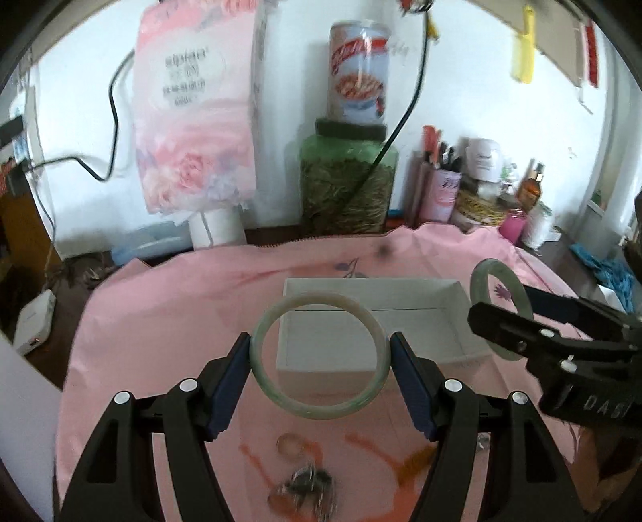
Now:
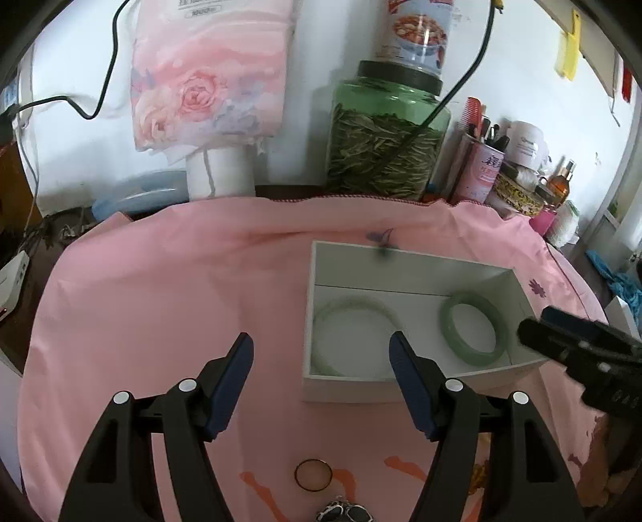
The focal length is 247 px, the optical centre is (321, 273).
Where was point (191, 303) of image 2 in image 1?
[202, 329]
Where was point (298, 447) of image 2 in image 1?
[280, 425]
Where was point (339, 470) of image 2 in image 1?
[309, 443]
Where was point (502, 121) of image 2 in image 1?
[461, 140]
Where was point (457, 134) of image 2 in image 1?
[416, 161]
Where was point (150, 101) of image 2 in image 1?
[155, 177]
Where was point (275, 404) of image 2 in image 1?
[264, 395]
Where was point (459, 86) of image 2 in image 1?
[400, 126]
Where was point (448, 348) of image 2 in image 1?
hidden
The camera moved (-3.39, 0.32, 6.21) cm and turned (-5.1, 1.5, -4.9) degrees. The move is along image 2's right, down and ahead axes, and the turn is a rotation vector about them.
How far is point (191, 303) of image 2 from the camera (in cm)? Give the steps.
In image 1: (202, 329)
Lens distortion: too large to triangulate
Depth ≈ 17.0 cm
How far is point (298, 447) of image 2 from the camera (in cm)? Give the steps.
In image 1: (280, 425)
Lens distortion: too large to triangulate
Depth ≈ 11.7 cm
